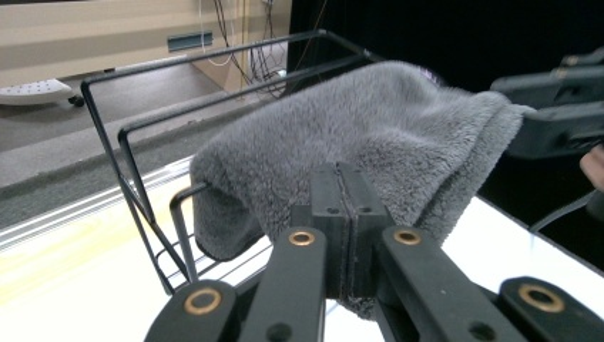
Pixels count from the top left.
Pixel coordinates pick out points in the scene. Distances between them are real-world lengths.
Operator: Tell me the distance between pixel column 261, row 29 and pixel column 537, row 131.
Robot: approx. 165.2 cm
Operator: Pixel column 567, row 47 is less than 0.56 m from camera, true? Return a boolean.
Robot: false
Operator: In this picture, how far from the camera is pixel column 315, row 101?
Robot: approx. 15.3 cm
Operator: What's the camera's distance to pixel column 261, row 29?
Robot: approx. 160.0 cm
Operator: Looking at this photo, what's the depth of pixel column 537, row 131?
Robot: approx. 14.9 cm
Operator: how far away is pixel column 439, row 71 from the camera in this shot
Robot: approx. 121.7 cm
